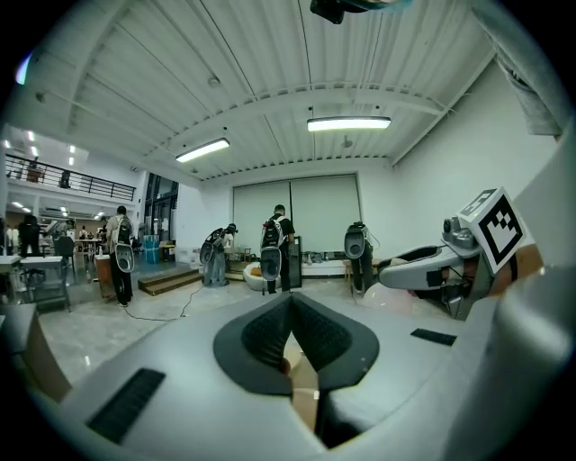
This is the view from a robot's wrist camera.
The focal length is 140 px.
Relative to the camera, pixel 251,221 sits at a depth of three hundred ninety-four centimetres.
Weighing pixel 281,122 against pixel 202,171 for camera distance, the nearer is pixel 281,122.
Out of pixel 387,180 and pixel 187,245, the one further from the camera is pixel 187,245.
